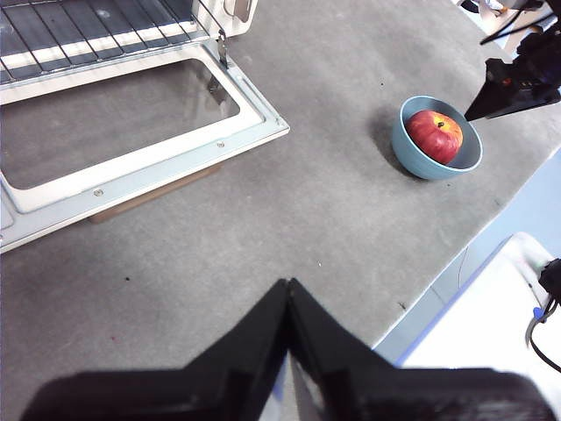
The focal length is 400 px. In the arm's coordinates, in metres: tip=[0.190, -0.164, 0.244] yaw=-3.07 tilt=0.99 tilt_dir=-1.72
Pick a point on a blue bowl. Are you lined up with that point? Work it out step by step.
Blue bowl: at (412, 157)
Spot straight below the gripper: (194, 412)
Error right in the image ≈ 0.224 m
Error up in the image ≈ 0.287 m
Image right, in the arm's axes = (cos(yaw), sin(yaw)) = (cos(-3.07), sin(-3.07)) = (-0.997, -0.072)
Image up, in the arm's axes = (-sin(yaw), cos(yaw)) = (0.072, -0.997)
Move = error right * image right + error up * image up = 0.224 * (-0.997, -0.072) + 0.287 * (0.072, -0.997) = (-0.203, -0.302) m
New position = tip + move = (0.190, -0.164) + (-0.203, -0.302) = (-0.013, -0.466) m
Length of the move = sqrt((-0.203)^2 + (-0.302)^2) = 0.364 m
Lined up (within 0.02 m)? 0.364 >= 0.02, so no
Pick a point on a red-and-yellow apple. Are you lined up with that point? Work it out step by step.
Red-and-yellow apple: at (435, 134)
Spot straight below the gripper: (194, 412)
Error right in the image ≈ 0.248 m
Error up in the image ≈ 0.311 m
Image right, in the arm's axes = (cos(yaw), sin(yaw)) = (cos(-3.07), sin(-3.07)) = (-0.997, -0.072)
Image up, in the arm's axes = (-sin(yaw), cos(yaw)) = (0.072, -0.997)
Move = error right * image right + error up * image up = 0.248 * (-0.997, -0.072) + 0.311 * (0.072, -0.997) = (-0.225, -0.328) m
New position = tip + move = (0.190, -0.164) + (-0.225, -0.328) = (-0.035, -0.492) m
Length of the move = sqrt((-0.225)^2 + (-0.328)^2) = 0.398 m
Lined up (within 0.02 m)? 0.398 >= 0.02, so no
